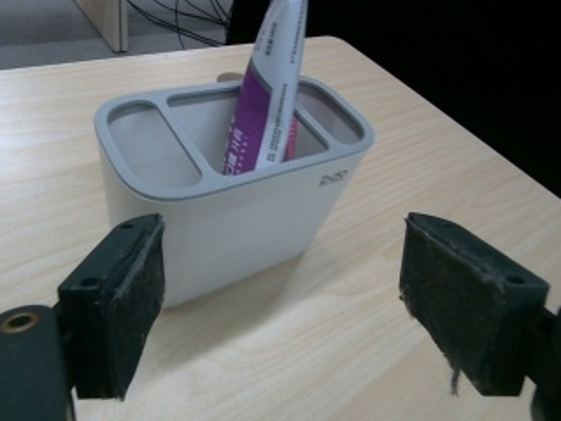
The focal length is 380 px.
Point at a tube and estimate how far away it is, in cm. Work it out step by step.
Position in the image: (269, 97)
Edges: (240, 83), (297, 92)
Size in pixels = √((297 − 240)² + (92 − 83)²) = 58 px
Real size ≈ 3.4 cm
Depth = focal length × real size / size in pixels = 380 × 3.4 / 58 = 22.3 cm
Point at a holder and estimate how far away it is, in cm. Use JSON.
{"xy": [234, 218], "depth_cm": 19.4}
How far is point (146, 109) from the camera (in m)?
0.203
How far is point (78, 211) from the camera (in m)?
0.280
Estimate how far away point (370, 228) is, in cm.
33.8
